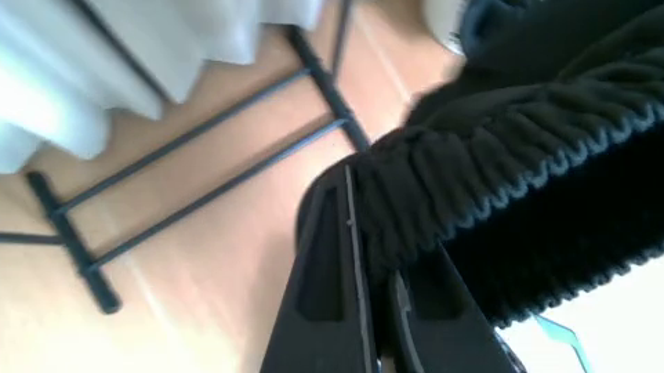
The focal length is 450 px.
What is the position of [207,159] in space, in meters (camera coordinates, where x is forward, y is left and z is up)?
(1.190, 0.326, 0.071)

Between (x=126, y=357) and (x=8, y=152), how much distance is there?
55.8 cm

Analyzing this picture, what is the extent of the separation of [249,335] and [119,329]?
322 mm

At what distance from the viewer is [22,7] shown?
678 millimetres

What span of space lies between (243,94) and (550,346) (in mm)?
946

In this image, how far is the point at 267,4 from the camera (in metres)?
1.14

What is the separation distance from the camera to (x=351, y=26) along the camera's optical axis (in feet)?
4.19

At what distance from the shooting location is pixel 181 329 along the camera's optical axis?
1118 millimetres

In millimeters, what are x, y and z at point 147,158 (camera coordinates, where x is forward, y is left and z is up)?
(1174, 481, 74)

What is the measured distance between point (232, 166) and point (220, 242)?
20.1 cm

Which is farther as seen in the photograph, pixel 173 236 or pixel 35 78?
pixel 173 236

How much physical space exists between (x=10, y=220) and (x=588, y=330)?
1531 millimetres

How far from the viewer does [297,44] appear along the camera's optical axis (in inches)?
48.59

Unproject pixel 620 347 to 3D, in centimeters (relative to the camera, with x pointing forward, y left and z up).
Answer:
(119.0, -77.1, -43.0)

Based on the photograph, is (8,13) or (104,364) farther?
(104,364)

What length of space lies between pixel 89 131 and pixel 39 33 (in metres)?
0.33

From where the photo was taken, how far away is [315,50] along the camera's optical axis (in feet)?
4.11

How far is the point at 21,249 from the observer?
1126mm

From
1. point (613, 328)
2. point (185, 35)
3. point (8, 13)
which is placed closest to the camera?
point (8, 13)

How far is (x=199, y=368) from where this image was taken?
1104 mm

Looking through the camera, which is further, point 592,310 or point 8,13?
point 592,310

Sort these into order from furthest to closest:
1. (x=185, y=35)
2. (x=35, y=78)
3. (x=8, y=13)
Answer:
(x=185, y=35), (x=35, y=78), (x=8, y=13)

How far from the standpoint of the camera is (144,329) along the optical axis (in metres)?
1.11
